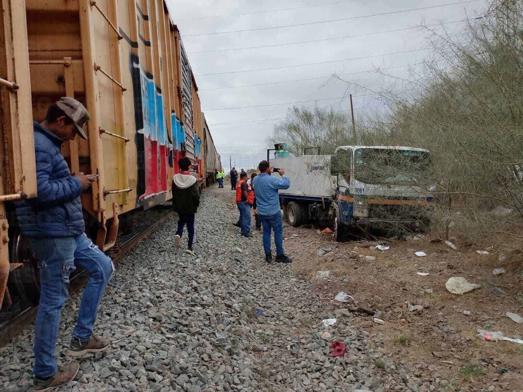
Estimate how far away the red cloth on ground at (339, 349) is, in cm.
362.7
